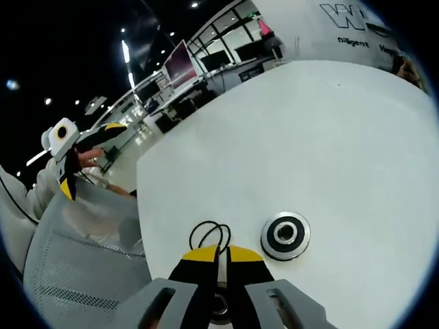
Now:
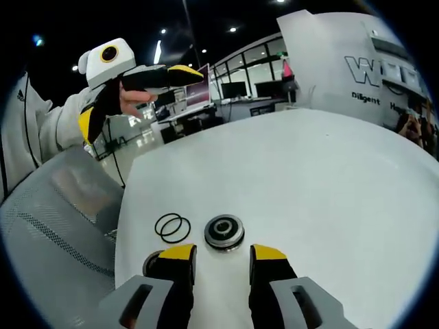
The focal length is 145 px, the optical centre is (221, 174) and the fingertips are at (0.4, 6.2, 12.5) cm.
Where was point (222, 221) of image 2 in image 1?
[282, 224]
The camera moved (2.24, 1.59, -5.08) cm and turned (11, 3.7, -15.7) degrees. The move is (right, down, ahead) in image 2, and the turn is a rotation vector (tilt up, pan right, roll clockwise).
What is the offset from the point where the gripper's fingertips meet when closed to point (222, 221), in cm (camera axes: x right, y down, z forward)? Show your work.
In image 1: (282, 224)
Lens distortion: noticeable, but triangulation still works here
Without the rotation = (282, 224) rotated by (-11, -3.7, 15.7) degrees = (256, 271)
Shift in y = 271 - 221 = 50 px
Pixels from centre = 271 - 174 = 97 px
Depth = (focal length · move down - pixels from centre · move ahead) / shift = (145 · 1.59 - 97 · (-5.08)) / 50 = (230.55 - (-492.76)) / 50 = 723.31 / 50 = 14.5 cm
Right of the camera ≈ 0.1 cm
Down from the camera ≈ 4.9 cm
Offset = (right, down, depth) - fingertips = (0.1, 4.9, 14.5) - (0.4, 6.2, 12.5) = (-0.3, -1.3, 2.0) cm
Between the fingers? no
